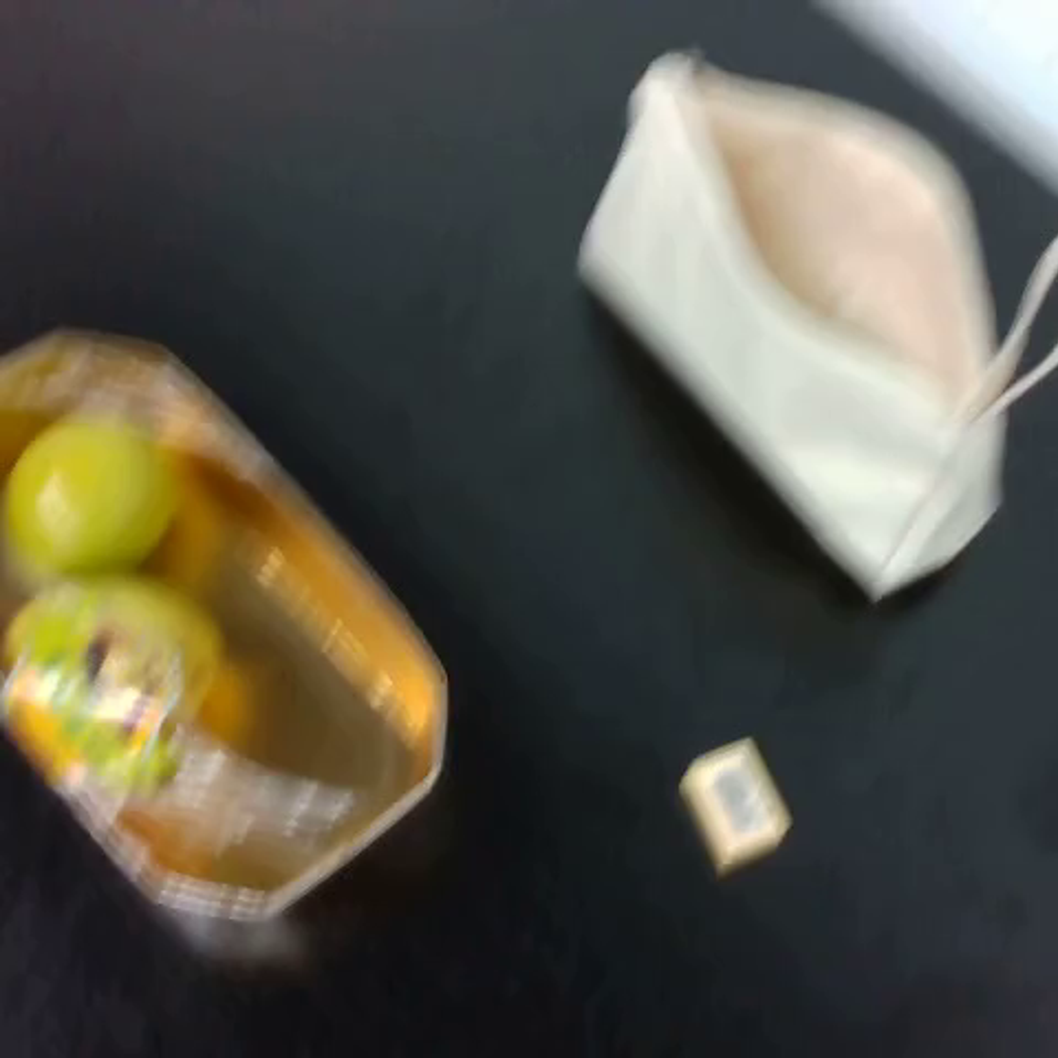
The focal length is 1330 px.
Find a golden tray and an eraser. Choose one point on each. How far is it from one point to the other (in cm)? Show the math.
Golden tray: at (333, 728), depth ~ 43.1 cm
Eraser: at (737, 801), depth ~ 45.5 cm
Gap in the image plane ~ 13.3 cm
Depth gap = 45.5 - 43.1 = 2.4 cm
Total distance = sqrt(gap in the image plane**2 + depth gap**2) = sqrt(13.3**2 + 2.4**2) = 13.5 cm
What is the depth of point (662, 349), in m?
0.54
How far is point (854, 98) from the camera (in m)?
0.64
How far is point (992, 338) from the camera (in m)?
0.58
